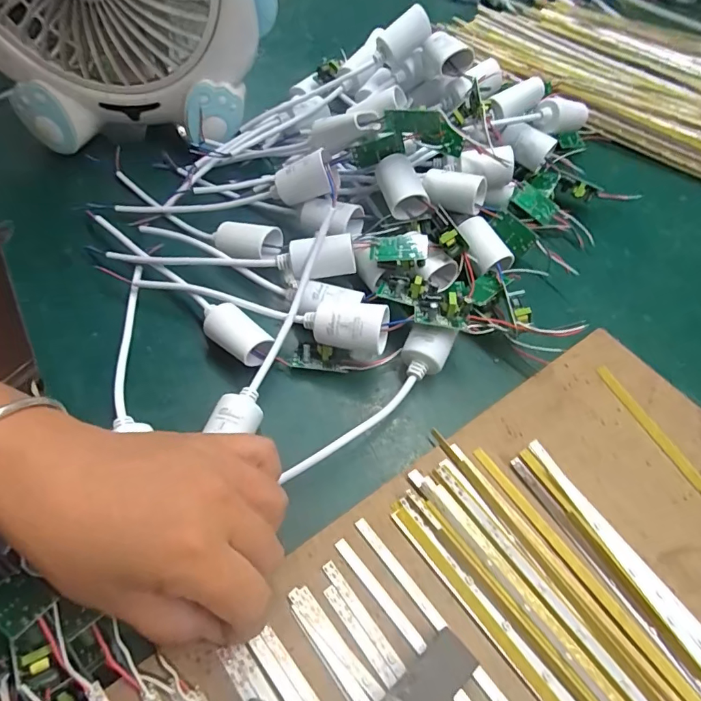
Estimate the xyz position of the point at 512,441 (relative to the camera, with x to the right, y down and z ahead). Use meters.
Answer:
(0.099, 0.055, 0.284)

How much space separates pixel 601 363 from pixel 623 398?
26 millimetres

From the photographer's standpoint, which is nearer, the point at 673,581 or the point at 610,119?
the point at 673,581

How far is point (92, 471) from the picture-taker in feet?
0.64

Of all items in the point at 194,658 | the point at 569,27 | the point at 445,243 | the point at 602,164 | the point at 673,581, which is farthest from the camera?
the point at 569,27

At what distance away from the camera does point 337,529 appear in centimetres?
25.2

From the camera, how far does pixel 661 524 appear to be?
260 mm

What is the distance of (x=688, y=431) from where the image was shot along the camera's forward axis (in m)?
0.29

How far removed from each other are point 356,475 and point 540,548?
0.11 m

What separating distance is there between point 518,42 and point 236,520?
2.034 ft

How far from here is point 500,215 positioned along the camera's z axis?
35.2 centimetres

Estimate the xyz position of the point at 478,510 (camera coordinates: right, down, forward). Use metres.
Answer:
(0.070, 0.088, 0.256)

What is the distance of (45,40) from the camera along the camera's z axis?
1.402 ft

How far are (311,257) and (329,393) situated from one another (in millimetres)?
91

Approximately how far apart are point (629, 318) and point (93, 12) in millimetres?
458

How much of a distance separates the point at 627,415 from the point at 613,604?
116 mm

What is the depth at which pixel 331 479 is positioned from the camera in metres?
0.27

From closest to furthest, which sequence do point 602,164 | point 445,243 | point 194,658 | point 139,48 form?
point 194,658, point 445,243, point 139,48, point 602,164

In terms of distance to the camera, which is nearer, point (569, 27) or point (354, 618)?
point (354, 618)

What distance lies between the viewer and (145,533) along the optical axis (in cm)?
17.9

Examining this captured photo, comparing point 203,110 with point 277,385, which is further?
point 203,110

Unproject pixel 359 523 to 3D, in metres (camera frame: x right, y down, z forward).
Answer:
(0.005, 0.094, 0.253)

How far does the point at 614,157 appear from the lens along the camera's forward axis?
44.7cm
